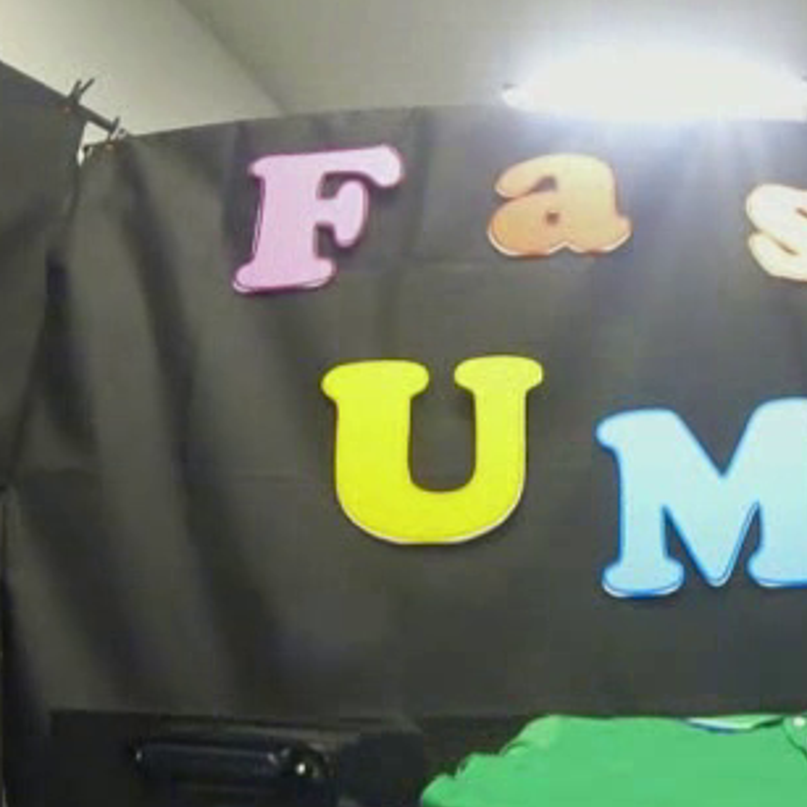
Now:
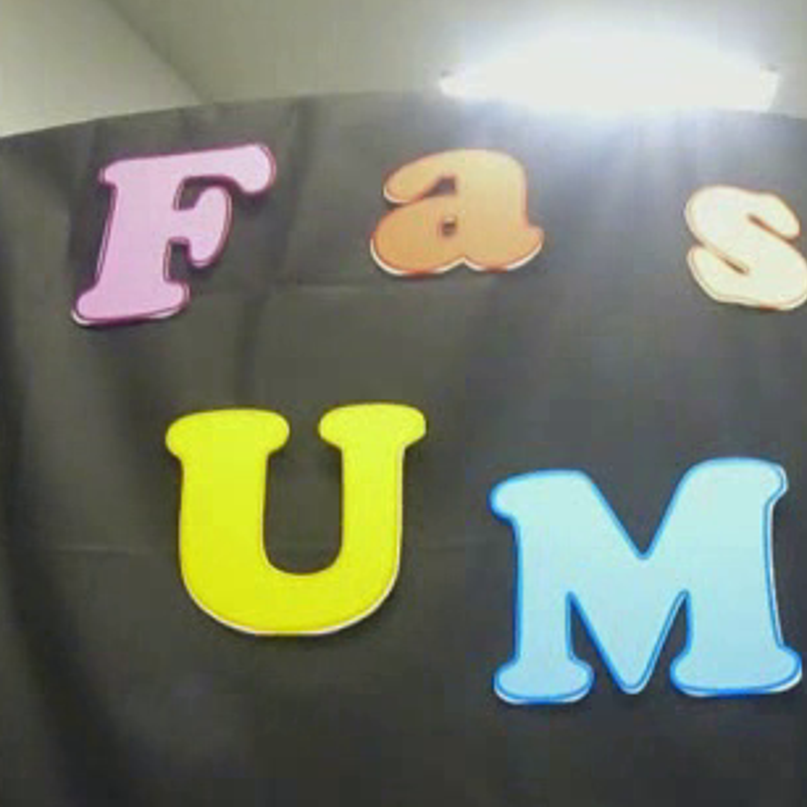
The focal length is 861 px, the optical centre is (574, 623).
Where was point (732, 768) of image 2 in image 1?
[800, 647]
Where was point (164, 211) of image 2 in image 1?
[309, 200]
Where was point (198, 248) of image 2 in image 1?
[342, 231]
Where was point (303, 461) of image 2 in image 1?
[441, 402]
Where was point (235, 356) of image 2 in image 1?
[377, 319]
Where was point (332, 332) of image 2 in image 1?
[459, 301]
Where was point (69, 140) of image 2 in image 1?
[212, 138]
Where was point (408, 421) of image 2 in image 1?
[528, 370]
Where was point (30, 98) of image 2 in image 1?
[152, 101]
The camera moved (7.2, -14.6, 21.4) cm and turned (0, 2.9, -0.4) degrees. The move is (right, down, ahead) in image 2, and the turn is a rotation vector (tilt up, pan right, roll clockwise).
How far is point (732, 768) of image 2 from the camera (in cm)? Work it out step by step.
Match in image 1: (800, 647)
Lens distortion: too large to triangulate
Estimated depth ≈ 95.2 cm
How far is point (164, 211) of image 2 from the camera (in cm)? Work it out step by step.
Match in image 1: (309, 200)
Lens distortion: too large to triangulate
Estimated depth ≈ 96.4 cm
